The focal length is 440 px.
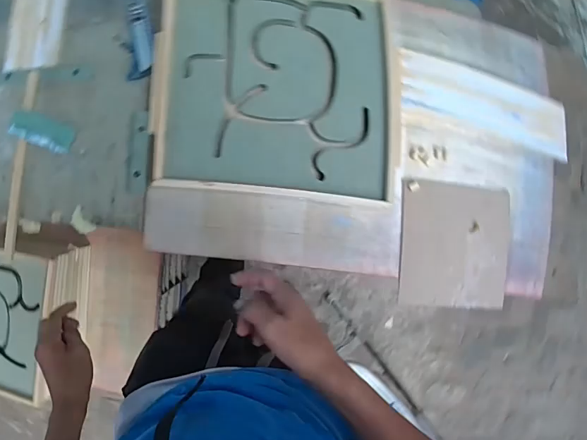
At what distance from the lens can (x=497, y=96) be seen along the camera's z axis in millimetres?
568

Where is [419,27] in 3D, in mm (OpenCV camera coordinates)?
(194, -270, 555)

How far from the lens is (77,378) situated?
0.429 metres

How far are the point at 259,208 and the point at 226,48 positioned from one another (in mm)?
213

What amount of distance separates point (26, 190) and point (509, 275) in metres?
0.702

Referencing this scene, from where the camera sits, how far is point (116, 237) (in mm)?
871

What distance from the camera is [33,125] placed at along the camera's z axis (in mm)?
500

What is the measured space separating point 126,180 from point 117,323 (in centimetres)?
49.0

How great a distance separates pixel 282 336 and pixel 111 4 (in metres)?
0.493

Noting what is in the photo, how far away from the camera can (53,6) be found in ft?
1.665

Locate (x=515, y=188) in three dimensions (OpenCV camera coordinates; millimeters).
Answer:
(335, -58, 583)

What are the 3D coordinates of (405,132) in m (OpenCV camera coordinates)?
(0.155, -0.117, 0.563)

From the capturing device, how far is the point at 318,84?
545 mm

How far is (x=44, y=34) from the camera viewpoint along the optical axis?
50.4cm

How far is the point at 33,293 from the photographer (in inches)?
26.20

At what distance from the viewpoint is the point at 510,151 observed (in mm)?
575
